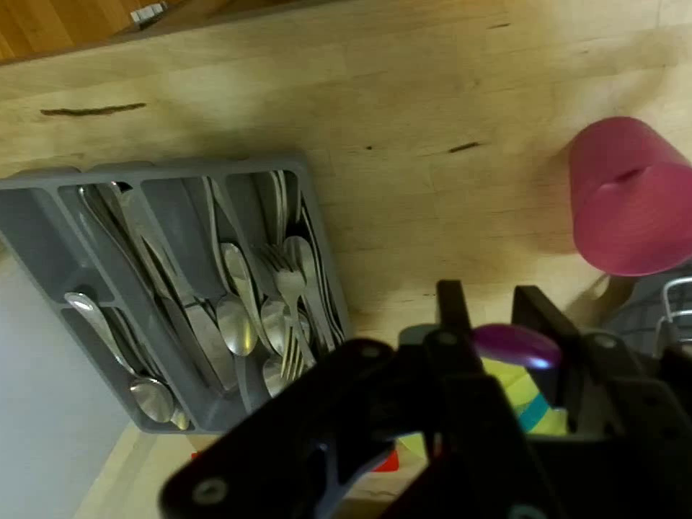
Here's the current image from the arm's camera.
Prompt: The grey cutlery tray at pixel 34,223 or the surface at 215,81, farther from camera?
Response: Comparing how far the grey cutlery tray at pixel 34,223 and the surface at 215,81 are from the camera, the farther is the grey cutlery tray at pixel 34,223.

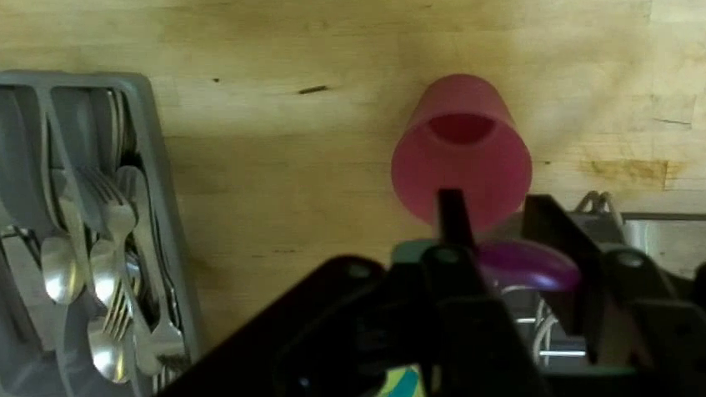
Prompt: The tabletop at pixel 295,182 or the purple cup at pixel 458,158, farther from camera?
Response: Comparing how far the tabletop at pixel 295,182 and the purple cup at pixel 458,158 are from the camera, the farther is the tabletop.

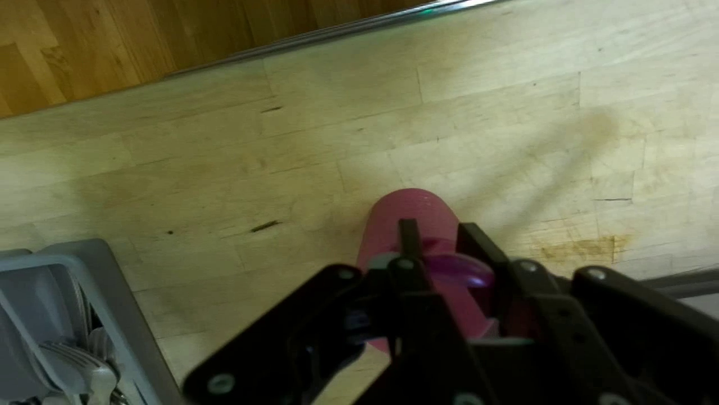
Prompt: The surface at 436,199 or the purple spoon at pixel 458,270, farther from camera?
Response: Comparing how far the surface at 436,199 and the purple spoon at pixel 458,270 are from the camera, the farther is the surface at 436,199.

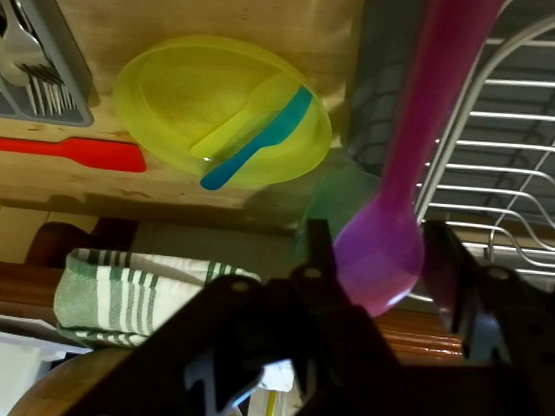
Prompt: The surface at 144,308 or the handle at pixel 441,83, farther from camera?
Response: Comparing how far the surface at 144,308 and the handle at pixel 441,83 are from the camera, the farther is the surface at 144,308.

